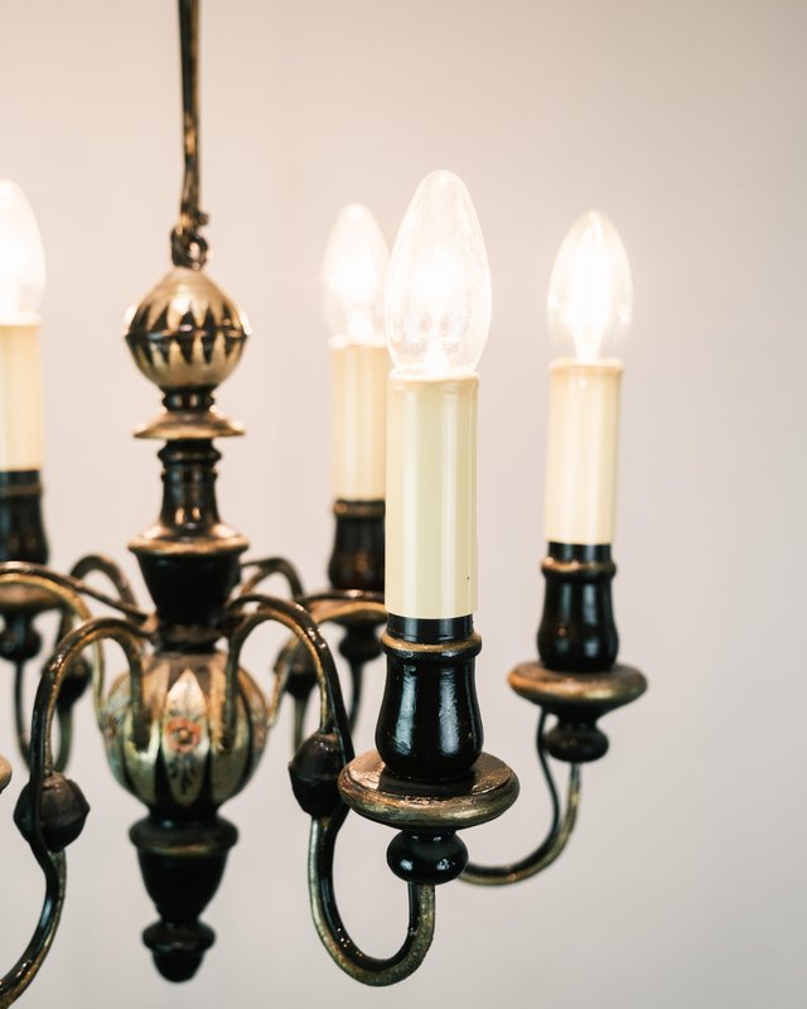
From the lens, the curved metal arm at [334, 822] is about 69.8cm away.
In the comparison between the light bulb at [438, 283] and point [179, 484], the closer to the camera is the light bulb at [438, 283].
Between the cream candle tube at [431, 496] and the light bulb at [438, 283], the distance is 7.1cm.
